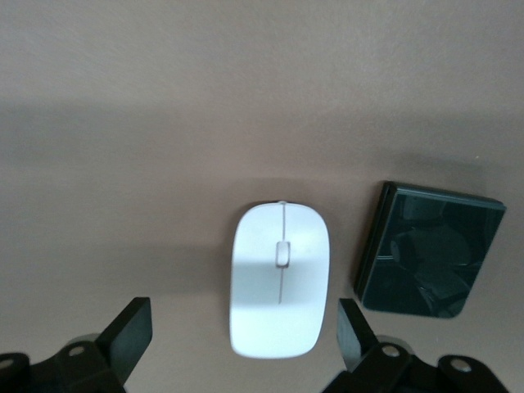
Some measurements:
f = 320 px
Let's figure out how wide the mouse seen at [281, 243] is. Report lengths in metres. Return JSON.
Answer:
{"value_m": 0.056}
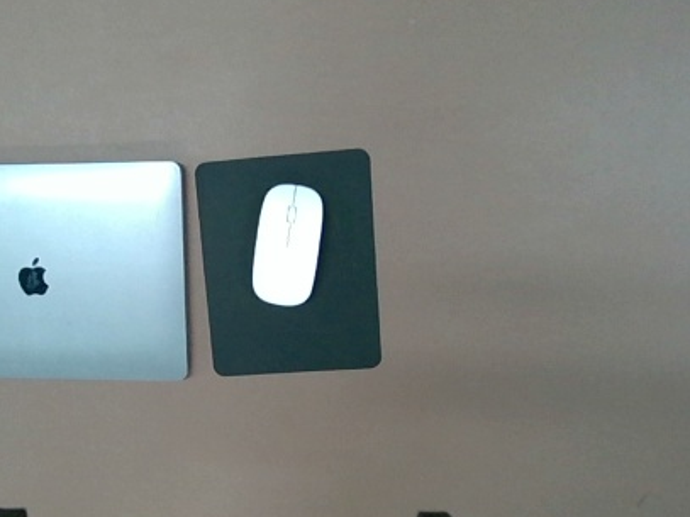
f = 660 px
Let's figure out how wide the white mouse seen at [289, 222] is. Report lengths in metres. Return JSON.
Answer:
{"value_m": 0.056}
